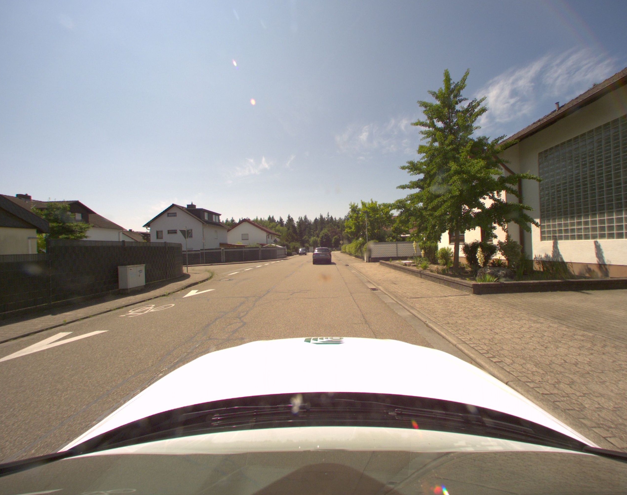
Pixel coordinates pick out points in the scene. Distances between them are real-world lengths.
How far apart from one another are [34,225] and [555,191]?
80.6 ft

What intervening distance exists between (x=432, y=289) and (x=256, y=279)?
27.0 ft

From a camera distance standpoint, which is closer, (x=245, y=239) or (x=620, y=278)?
(x=620, y=278)

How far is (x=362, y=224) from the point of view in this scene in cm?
2572

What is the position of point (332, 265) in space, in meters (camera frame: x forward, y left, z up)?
(20.82, -1.65, -1.52)

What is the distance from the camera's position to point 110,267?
905 cm

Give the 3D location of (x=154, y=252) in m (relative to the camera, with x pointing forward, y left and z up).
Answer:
(11.26, 7.30, -0.21)

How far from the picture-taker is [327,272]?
14.4 meters

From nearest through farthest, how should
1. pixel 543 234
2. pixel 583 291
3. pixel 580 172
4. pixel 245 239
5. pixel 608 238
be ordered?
pixel 583 291
pixel 608 238
pixel 580 172
pixel 543 234
pixel 245 239

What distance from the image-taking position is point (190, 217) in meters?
35.9

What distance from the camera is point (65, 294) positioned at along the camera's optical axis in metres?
7.48

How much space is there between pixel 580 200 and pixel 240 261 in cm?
3074

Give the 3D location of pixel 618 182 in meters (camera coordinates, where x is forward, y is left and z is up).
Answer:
(7.76, -10.26, 2.15)

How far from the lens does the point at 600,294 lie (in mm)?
5919

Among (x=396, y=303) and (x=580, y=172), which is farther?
(x=580, y=172)

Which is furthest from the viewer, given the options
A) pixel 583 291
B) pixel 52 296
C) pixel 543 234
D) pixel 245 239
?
pixel 245 239

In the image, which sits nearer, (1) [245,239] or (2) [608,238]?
(2) [608,238]

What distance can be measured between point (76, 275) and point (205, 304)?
15.0ft

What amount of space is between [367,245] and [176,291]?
17137 millimetres

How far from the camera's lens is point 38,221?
1266 cm

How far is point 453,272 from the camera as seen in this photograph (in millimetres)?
9589

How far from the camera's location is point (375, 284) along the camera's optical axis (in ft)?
31.2

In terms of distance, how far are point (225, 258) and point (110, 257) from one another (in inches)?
901
